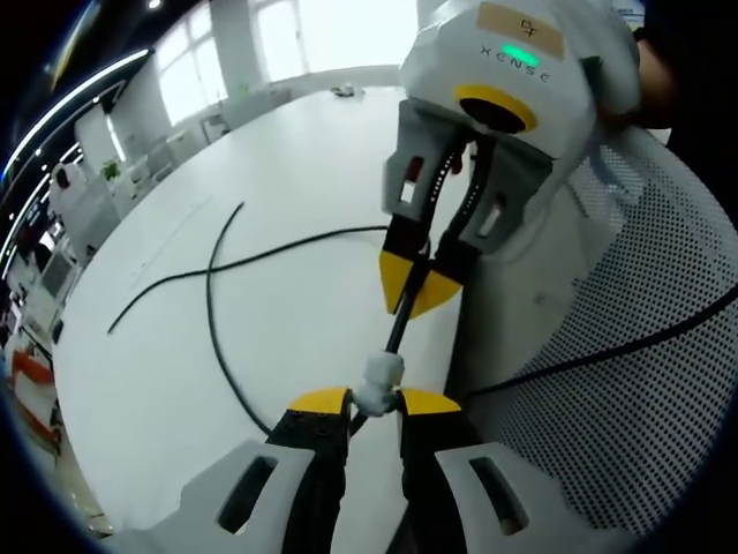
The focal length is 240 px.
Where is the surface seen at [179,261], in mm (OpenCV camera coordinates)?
(-348, -33, 339)

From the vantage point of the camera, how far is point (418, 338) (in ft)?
0.748

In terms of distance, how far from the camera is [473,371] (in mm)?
208

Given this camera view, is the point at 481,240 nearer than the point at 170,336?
Yes

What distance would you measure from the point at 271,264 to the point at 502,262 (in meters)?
0.296

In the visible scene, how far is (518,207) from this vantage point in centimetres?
10.1

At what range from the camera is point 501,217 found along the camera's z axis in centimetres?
10.7

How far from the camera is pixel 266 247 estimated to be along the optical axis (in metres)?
0.329

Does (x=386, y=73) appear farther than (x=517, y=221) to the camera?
Yes

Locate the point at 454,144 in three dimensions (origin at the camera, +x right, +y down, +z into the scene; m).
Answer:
(0.042, -0.068, 0.106)

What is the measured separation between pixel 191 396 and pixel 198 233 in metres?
0.319

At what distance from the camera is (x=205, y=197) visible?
480 millimetres

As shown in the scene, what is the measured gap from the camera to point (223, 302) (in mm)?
273

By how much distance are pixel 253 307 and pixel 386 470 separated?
0.226m

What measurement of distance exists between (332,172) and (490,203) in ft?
1.373

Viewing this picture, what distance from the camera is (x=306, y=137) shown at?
0.644 metres

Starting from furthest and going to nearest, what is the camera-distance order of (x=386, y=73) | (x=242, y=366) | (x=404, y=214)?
1. (x=386, y=73)
2. (x=242, y=366)
3. (x=404, y=214)

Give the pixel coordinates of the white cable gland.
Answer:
[379,374]
